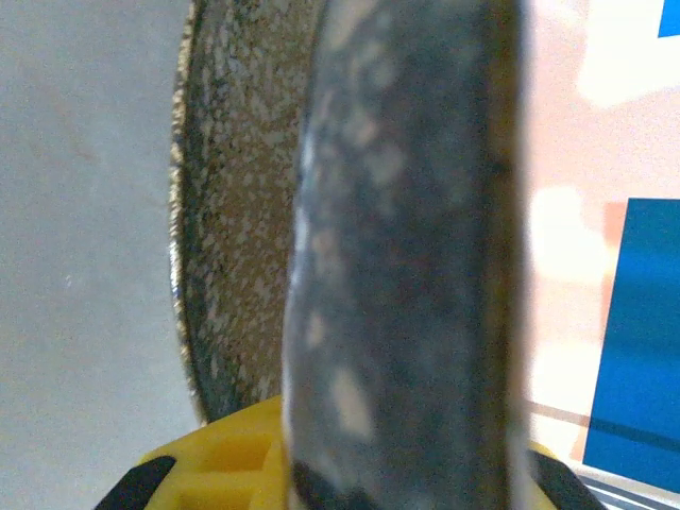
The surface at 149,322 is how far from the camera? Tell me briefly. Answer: It's roughly 106 millimeters from the lens.
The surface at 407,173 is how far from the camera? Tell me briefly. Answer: It's roughly 64 millimeters from the lens.
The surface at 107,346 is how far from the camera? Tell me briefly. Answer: It's roughly 97 millimeters from the lens.
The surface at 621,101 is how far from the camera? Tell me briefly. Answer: It's roughly 312 millimeters from the lens.
